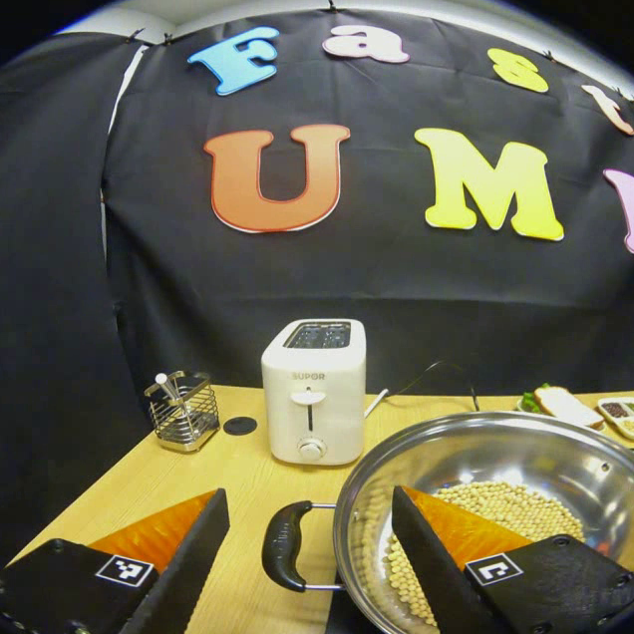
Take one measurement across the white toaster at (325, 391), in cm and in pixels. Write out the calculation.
Physical size ≈ 11.2 cm
Opposite edges: (264, 391), (365, 391)
Size in the image = 365 - 264 = 101 px
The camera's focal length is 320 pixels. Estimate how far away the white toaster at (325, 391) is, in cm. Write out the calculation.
Distance = focal length × physical size / size in the image = 320 × 11.2 / 101 = 35.5 cm
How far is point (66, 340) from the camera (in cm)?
51.0
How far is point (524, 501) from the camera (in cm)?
22.4
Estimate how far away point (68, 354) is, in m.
0.517
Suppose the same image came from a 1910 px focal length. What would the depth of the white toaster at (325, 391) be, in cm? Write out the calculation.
Distance = focal length × physical size / size in the image = 1910 × 11.2 / 101 = 211.8 cm
